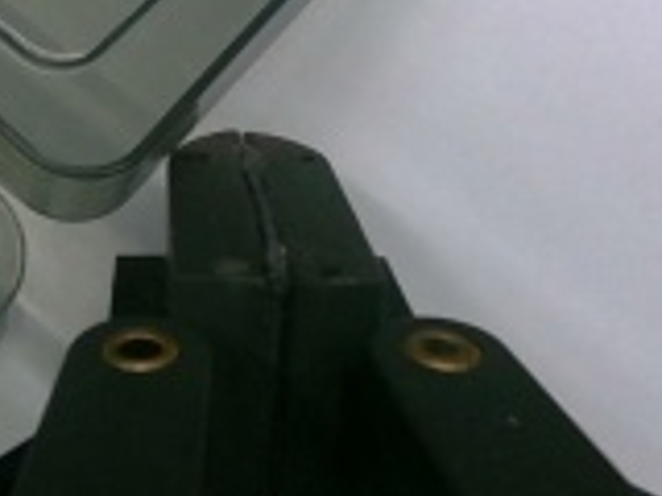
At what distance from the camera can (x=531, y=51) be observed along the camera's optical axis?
0.134m

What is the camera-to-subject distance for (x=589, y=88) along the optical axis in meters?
0.135

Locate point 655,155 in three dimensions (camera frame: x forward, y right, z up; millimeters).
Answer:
(135, 44, 13)

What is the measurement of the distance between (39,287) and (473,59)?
0.225 ft

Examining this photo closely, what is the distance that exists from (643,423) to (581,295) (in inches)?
0.67

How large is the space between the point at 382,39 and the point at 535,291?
4.0 cm

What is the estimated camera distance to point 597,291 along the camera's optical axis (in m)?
0.127

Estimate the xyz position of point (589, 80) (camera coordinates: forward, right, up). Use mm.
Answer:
(135, 36, 24)

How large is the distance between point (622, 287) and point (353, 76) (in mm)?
45

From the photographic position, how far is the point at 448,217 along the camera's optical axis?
12.4 centimetres

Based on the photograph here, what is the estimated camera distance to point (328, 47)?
0.415ft

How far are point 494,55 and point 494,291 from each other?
3.4 centimetres

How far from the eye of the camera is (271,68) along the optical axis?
4.86 inches

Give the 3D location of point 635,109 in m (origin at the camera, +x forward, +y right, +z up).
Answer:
(0.136, 0.042, 0.020)

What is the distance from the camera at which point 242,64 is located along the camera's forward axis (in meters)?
0.120

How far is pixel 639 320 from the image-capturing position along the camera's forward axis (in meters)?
0.128

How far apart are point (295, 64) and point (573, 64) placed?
0.133 ft

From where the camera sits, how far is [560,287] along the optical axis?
4.96 inches
